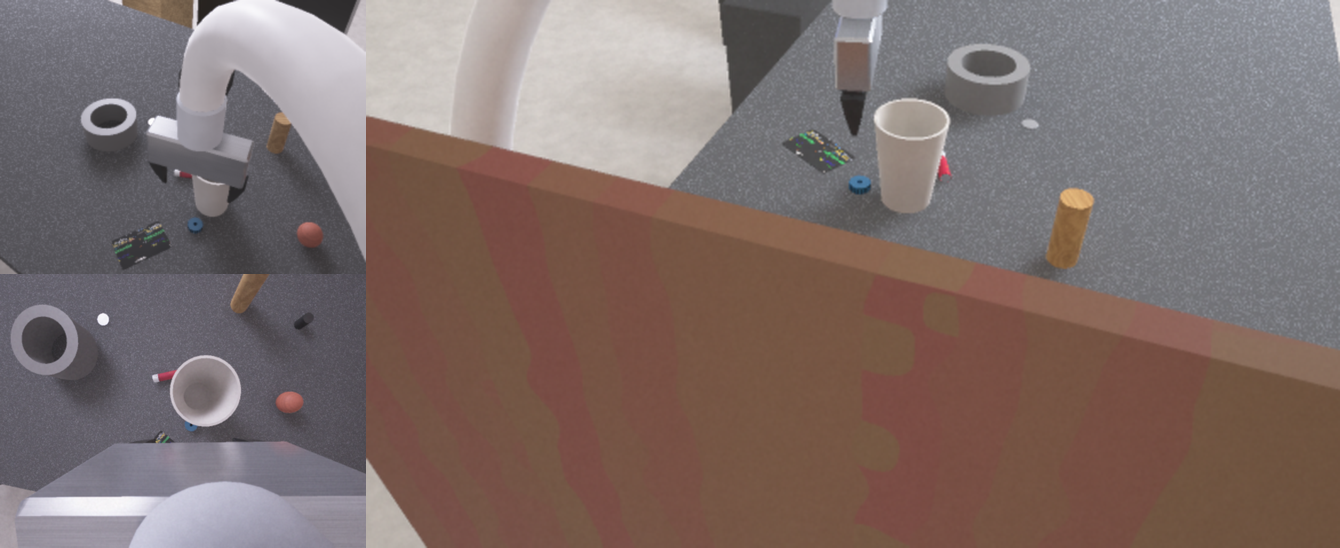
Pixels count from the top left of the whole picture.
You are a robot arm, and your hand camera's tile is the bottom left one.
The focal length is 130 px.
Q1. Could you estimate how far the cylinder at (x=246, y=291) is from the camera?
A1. Around 203 mm.

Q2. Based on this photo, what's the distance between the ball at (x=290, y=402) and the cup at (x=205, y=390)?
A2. Around 147 mm.

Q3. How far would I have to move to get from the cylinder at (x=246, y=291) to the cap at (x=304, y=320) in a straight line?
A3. Around 123 mm.

